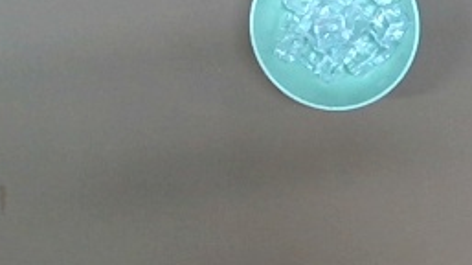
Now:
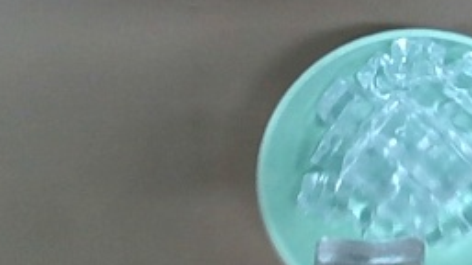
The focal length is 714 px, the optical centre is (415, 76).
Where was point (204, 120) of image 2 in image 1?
[223, 14]
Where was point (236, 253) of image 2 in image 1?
[246, 93]
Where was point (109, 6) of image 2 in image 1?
out of view
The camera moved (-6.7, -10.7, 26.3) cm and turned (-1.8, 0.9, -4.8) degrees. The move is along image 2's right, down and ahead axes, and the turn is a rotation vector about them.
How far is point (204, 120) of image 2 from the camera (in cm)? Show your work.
Same point in image 1: (223, 14)
Lens distortion: small
Corrected for the turn = (223, 14) rotated by (1.8, -0.9, 4.8) degrees = (217, -25)
Disparity in y = -25 - 120 = -145 px
Pixels from centre = -25 - 76 = -101 px
Depth = (focal length × move down - pixels from centre × move ahead) / disparity = (714 × (-10.7) - (-101) × 26.3) / (-145) = (-7639.8 - (-2656.3)) / (-145) = -4983.5 / (-145) = 34.4 cm
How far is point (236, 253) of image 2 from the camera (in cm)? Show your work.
Same point in image 1: (246, 93)
Lens distortion: small
Corrected for the turn = (246, 93) rotated by (1.8, -0.9, 4.8) degrees = (234, 56)
Disparity in y = 56 - 253 = -197 px
Pixels from centre = 56 - 76 = -20 px
Depth = (focal length × move down - pixels from centre × move ahead) / disparity = (714 × (-10.7) - (-20) × 26.3) / (-197) = (-7639.8 - (-526)) / (-197) = -7113.8 / (-197) = 36.1 cm
